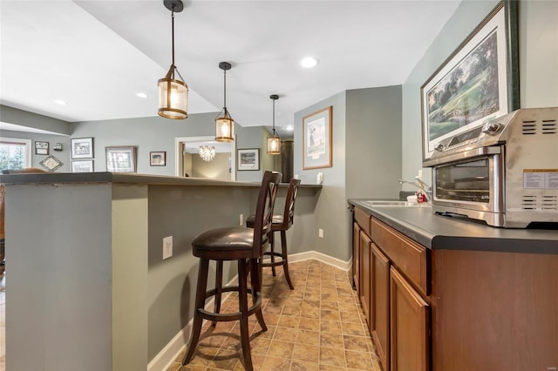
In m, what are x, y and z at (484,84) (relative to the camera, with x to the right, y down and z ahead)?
(1.16, -0.57, 1.26)

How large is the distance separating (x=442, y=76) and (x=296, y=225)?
222 cm

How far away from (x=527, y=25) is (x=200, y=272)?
6.62ft

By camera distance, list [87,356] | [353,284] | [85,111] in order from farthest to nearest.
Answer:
[85,111], [353,284], [87,356]

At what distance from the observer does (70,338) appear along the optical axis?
829 mm

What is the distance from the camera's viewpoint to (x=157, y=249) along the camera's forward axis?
1197mm

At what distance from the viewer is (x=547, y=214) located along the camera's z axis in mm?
671

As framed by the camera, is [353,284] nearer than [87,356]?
No

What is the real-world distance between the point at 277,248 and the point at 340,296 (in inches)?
45.6

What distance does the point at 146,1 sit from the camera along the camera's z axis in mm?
1508

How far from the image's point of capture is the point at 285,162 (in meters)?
6.04

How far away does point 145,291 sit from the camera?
3.18 ft

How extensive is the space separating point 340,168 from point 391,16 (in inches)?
61.7

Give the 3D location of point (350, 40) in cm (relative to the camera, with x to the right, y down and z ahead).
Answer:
(60, -123, 189)

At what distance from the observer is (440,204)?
1056 mm

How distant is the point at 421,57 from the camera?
2113 mm

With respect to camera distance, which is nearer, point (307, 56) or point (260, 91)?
point (307, 56)

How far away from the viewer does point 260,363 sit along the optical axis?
1282 millimetres

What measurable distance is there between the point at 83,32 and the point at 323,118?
8.63 ft

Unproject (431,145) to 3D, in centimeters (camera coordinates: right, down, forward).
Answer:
(129, -34, 190)

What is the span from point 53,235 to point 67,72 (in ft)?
10.1

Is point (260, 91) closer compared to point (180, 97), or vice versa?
point (180, 97)

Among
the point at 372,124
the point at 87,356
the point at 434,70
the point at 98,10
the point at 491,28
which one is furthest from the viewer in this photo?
the point at 372,124
